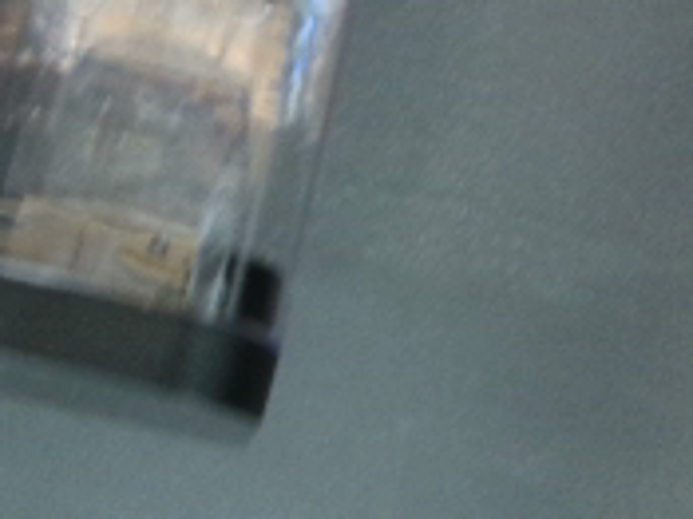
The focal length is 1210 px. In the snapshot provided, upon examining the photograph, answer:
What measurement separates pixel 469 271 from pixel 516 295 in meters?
0.019

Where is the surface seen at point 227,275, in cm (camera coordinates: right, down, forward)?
(-2.1, 0.3, 21.7)

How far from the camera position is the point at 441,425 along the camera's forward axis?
0.423 m

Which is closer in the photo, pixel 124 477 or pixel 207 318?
pixel 207 318

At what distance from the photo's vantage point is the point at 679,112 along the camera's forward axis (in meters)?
0.460

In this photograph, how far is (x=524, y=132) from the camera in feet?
1.478

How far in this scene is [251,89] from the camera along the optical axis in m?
0.226

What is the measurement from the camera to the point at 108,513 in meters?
0.405

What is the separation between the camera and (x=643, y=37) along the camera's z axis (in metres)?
0.465

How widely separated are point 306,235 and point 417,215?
0.041m

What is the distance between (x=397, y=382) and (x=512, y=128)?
0.344ft

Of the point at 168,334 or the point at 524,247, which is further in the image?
the point at 524,247

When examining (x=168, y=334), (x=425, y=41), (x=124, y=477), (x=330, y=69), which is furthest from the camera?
(x=425, y=41)

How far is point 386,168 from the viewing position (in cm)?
44.2

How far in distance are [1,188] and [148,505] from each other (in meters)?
0.215

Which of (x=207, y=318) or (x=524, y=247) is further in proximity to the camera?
(x=524, y=247)

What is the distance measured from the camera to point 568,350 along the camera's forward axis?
434 mm

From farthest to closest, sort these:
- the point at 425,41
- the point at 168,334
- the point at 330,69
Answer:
1. the point at 425,41
2. the point at 330,69
3. the point at 168,334

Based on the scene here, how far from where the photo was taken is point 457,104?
45.0 cm

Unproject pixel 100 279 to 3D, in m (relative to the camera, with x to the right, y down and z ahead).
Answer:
(-0.043, 0.003, 0.211)

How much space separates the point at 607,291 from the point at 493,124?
74mm

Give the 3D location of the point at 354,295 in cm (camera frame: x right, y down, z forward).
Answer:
(0.3, 1.3, 43.0)

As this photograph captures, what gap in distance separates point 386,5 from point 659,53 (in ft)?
0.351
